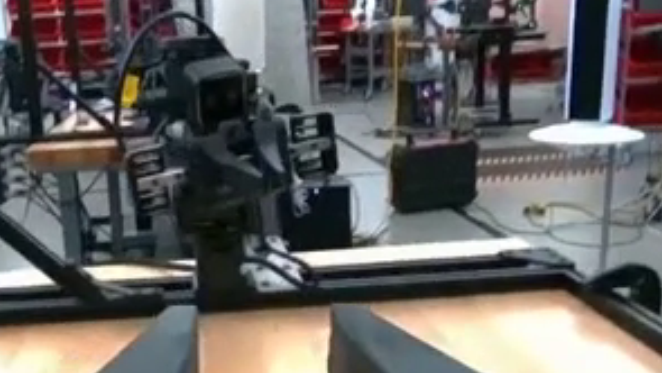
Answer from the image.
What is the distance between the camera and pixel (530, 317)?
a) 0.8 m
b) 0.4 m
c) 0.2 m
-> a) 0.8 m
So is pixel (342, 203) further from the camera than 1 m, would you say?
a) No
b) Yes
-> b) Yes
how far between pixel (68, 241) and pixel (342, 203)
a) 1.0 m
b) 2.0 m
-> a) 1.0 m
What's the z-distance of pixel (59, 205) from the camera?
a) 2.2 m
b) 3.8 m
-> a) 2.2 m
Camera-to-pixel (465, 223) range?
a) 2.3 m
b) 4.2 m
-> b) 4.2 m
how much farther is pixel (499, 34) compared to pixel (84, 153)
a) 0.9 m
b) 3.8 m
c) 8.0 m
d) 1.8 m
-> b) 3.8 m
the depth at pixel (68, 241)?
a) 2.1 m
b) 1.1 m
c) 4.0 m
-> a) 2.1 m
